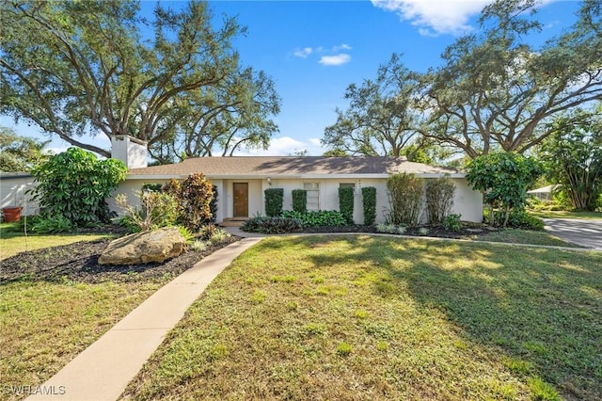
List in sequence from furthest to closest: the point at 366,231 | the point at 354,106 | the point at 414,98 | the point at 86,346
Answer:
the point at 354,106, the point at 414,98, the point at 366,231, the point at 86,346

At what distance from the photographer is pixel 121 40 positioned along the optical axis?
14195 millimetres

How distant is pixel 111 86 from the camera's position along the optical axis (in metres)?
18.1

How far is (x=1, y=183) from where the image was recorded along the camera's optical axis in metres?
13.8

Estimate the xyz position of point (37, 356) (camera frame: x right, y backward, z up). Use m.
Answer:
(-2.76, -2.69, -1.63)

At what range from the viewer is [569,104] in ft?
54.2

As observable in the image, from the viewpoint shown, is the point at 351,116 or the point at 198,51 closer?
the point at 198,51

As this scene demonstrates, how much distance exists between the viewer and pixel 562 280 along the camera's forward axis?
468 cm

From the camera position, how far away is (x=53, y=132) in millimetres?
18062

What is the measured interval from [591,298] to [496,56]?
16.0 meters

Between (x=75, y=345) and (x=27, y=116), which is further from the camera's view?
(x=27, y=116)

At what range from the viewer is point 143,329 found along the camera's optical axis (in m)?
3.19

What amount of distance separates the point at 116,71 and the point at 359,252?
63.0 feet

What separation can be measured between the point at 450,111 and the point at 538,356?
66.4 ft

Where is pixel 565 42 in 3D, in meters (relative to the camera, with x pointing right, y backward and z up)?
(15.22, -14.75, 9.06)

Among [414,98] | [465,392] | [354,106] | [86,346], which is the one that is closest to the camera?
[465,392]

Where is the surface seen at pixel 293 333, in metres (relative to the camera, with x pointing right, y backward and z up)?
(-0.08, -3.00, -1.55)

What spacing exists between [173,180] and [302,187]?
5.80 meters

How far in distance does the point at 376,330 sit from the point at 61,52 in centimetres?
2180

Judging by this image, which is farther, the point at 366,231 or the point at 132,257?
the point at 366,231

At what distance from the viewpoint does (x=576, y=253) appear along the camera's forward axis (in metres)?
6.67

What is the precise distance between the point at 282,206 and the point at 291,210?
0.43m

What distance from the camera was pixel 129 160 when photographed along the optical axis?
42.9ft
